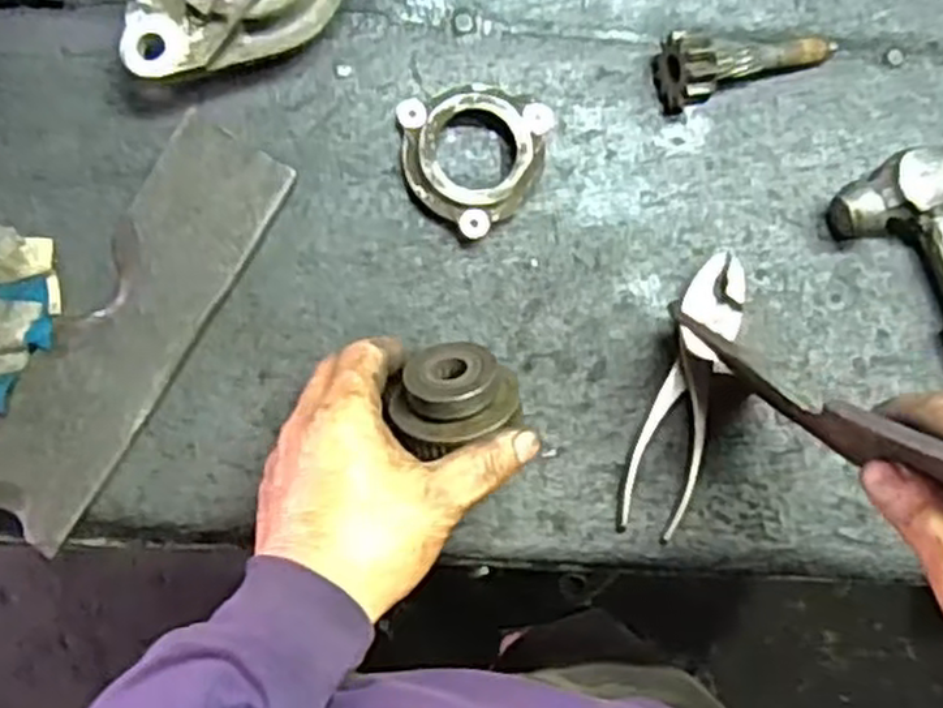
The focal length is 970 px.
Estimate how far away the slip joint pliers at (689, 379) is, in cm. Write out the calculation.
Edges: (717, 253), (625, 531)
Real size parallel to the image plane ~ 15.5 cm
Apparent size = sqrt((717 - 625)**2 + (531 - 253)**2) = 293 px
Distance from the camera = focal length * real size / apparent size = 970 * 15.5 / 293 = 51.3 cm
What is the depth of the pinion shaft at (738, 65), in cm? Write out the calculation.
Edges: (659, 104), (835, 43)
Real size parallel to the image plane ~ 10.0 cm
Apparent size = sqrt((835 - 659)**2 + (104 - 43)**2) = 186 px
Distance from the camera = focal length * real size / apparent size = 970 * 10.0 / 186 = 52.2 cm
